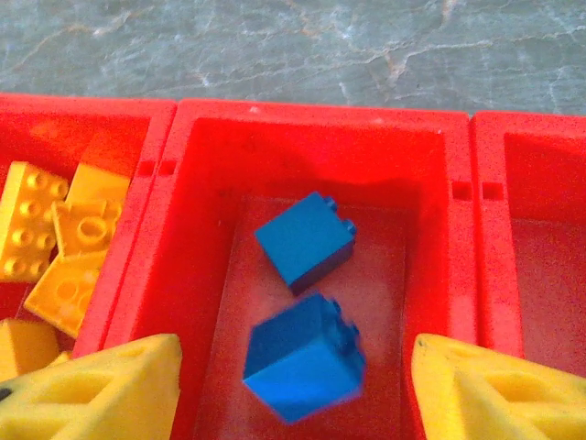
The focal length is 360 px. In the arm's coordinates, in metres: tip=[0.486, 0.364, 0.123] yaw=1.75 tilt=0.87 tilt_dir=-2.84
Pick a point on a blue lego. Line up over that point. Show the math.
Blue lego: at (304, 368)
Where the gripper would land: (315, 357)
Gap right in the image ≈ -0.005 m
Gap up in the image ≈ -0.003 m
Image right, in the arm's axes = (cos(yaw), sin(yaw)) = (cos(1.75), sin(1.75)) = (-0.178, 0.984)
Image up, in the arm's axes = (-sin(yaw), cos(yaw)) = (-0.984, -0.178)
Move = gap right × image right + gap up × image up = -0.005 × (-0.178, 0.984) + (-0.003) × (-0.984, -0.178) = (0.004, -0.004) m
Target = tip + move = (0.486, 0.364) + (0.004, -0.004) = (0.490, 0.360) m
Distance to move = √(0.004² + (-0.004)²) = 0.006 m
Lined up already (within 0.02 m)? 0.006 < 0.02, so yes
